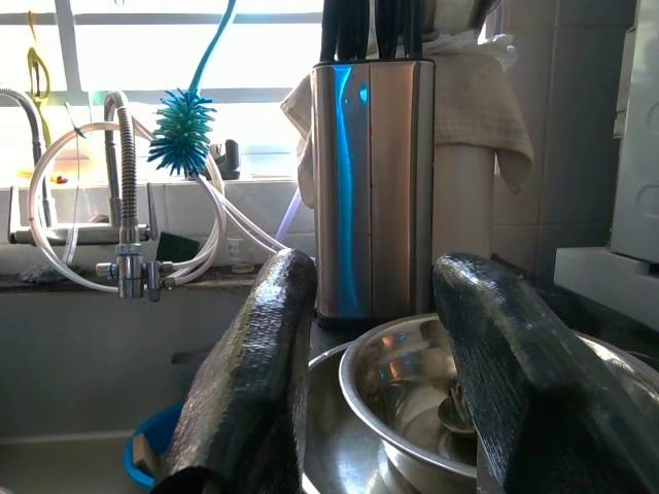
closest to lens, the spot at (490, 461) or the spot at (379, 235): the spot at (490, 461)
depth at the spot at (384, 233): 356 mm
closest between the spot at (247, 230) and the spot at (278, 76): the spot at (247, 230)
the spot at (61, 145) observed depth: 532 mm
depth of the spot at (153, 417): 549 mm
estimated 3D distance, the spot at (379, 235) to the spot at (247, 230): 227 mm
